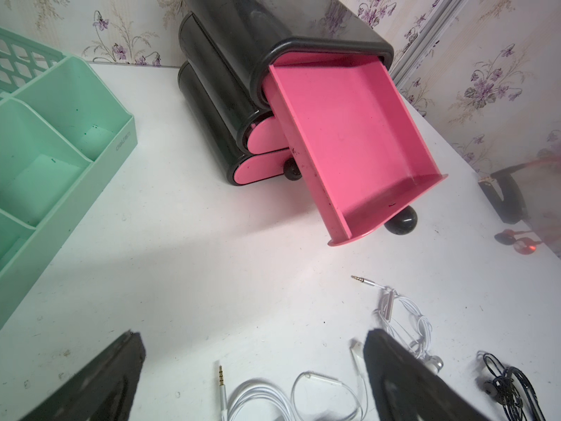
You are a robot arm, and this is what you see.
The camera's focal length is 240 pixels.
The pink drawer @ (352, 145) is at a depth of 10.5 inches.
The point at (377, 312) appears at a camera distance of 12.3 inches.
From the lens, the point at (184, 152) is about 12.9 inches away.
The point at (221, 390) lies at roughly 8.1 inches from the camera.
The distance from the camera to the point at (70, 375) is 6.8 inches.
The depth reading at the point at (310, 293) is 11.5 inches.
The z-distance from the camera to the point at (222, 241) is 11.1 inches.
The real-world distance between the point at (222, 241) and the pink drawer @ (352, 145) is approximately 7.1 inches.
